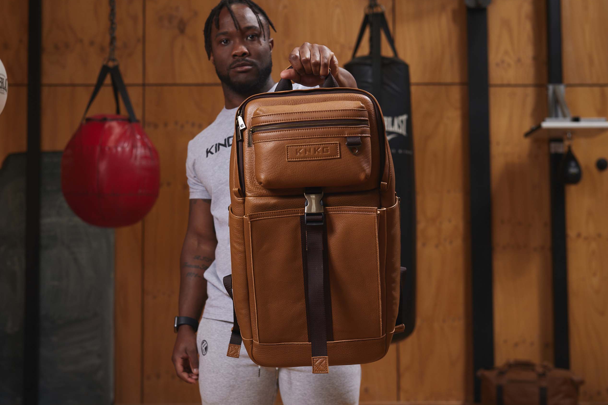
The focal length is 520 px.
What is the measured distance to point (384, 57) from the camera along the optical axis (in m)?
2.41

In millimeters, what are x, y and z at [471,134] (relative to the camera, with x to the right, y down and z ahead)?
(1025, -416, 3203)

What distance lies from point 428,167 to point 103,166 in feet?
6.25

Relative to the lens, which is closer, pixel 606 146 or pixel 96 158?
pixel 96 158

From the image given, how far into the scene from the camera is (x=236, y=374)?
1256 mm

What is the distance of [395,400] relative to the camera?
126 inches

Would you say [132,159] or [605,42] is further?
[605,42]

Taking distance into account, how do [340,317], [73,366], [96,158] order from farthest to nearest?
[73,366] → [96,158] → [340,317]

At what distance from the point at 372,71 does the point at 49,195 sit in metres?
2.10

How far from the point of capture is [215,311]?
1.30 meters

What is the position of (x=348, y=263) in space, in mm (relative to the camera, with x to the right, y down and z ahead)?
(79, 108, 929)

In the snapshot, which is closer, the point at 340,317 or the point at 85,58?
the point at 340,317

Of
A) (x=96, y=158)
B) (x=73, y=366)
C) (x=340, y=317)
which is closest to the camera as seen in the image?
(x=340, y=317)

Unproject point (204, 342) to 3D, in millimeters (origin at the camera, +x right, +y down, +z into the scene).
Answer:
(-250, 354, 1310)

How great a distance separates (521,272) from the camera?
3.23 meters

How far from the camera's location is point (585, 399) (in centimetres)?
318

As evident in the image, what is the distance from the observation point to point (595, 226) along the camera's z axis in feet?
10.6

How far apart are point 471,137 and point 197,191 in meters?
2.22

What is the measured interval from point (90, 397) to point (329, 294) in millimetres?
2712

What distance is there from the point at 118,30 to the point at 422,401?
2958mm

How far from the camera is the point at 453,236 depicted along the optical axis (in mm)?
3242

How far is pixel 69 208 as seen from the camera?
3.17m

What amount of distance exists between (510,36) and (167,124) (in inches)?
87.0
